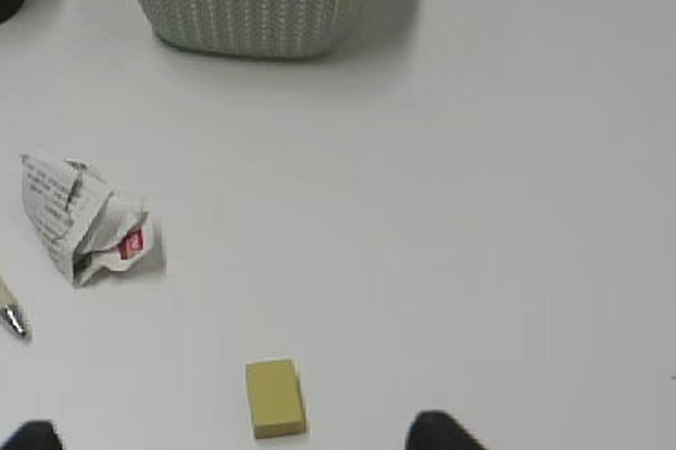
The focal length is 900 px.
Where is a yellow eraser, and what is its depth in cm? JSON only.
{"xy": [272, 383], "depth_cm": 38.2}
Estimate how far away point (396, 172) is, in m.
0.474
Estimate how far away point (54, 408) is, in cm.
38.9
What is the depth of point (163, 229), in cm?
45.3
